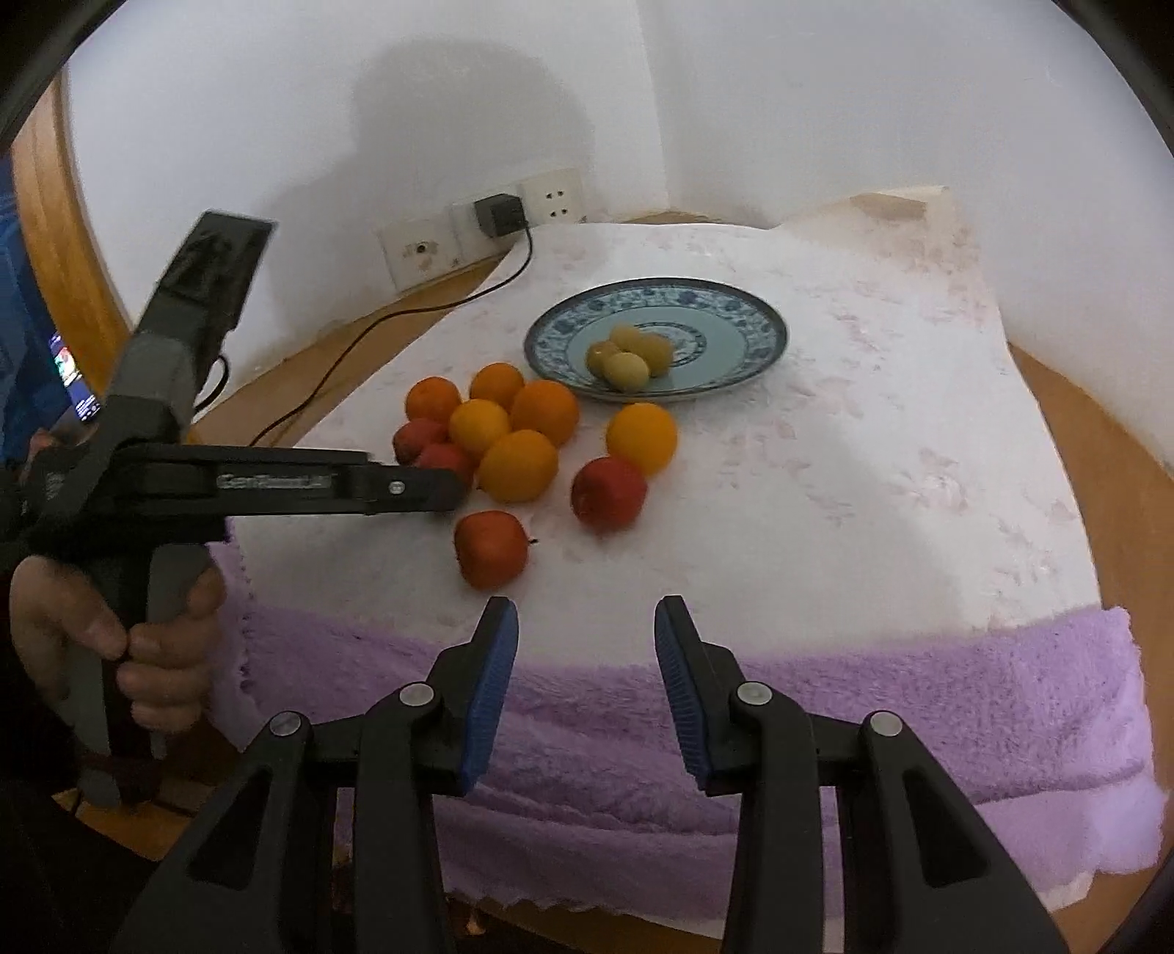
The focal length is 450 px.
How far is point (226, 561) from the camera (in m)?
0.221
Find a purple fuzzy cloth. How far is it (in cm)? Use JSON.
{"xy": [585, 813], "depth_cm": 10.5}
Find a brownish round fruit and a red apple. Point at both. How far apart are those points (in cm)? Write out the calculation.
Brownish round fruit: at (491, 541), depth: about 17.2 cm
Red apple: at (609, 492), depth: about 18.1 cm
Gap in the image plane: about 5.0 cm
Depth gap = 18.1 - 17.2 = 0.9 cm
Distance = sqrt(gap in the image plane^2 + depth gap^2) = sqrt(5.0^2 + 0.9^2) = 5.1 cm
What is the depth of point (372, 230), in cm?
42.4
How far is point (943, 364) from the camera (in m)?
0.248
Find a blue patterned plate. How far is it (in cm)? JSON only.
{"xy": [727, 336], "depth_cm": 28.9}
